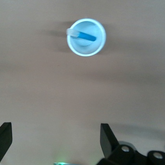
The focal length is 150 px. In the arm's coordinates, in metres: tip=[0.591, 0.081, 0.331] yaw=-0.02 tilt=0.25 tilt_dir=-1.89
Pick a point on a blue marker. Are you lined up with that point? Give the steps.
Blue marker: at (82, 36)
Going straight down, the gripper lands at: (70, 53)
Error right in the picture ≈ 0.034 m
Error up in the picture ≈ 0.064 m
Picture right, in the arm's axes = (cos(yaw), sin(yaw)) = (cos(-0.02), sin(-0.02)) = (1.000, -0.020)
Picture up, in the arm's axes = (-sin(yaw), cos(yaw)) = (0.020, 1.000)
Move = error right × picture right + error up × picture up = 0.034 × (1.000, -0.020) + 0.064 × (0.020, 1.000) = (0.035, 0.063) m
New position = tip + move = (0.591, 0.081) + (0.035, 0.063) = (0.626, 0.144) m
Length of the move = √(0.035² + 0.063²) = 0.072 m
Lined up (within 0.02 m)? 0.072 ≥ 0.02, so no
